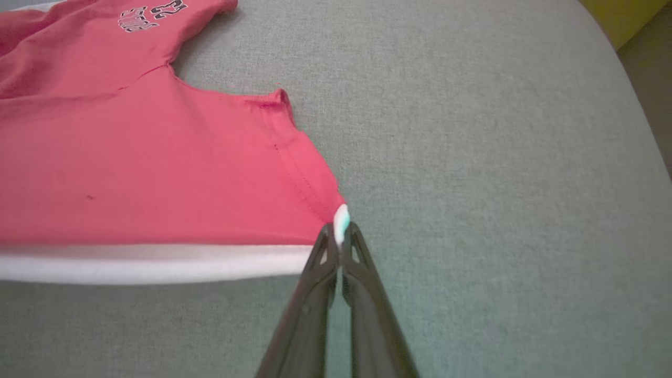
From the camera, how far is the spot at 604,126, in centimetres? -> I'd estimate 20.3 centimetres.
Is the spot at 174,47 or is the spot at 422,290 the farther one from the camera? -> The spot at 174,47, by depth.
What distance separates the spot at 291,165 from the camera, in centimetres? -> Approximately 16.9 centimetres.
Please tell me the depth of the spot at 486,149 as seen from the camera. Report lengths in centimetres. -> Its depth is about 19.1 centimetres.
What's the depth to the spot at 373,176, in centimetres? -> About 18.2 centimetres from the camera.
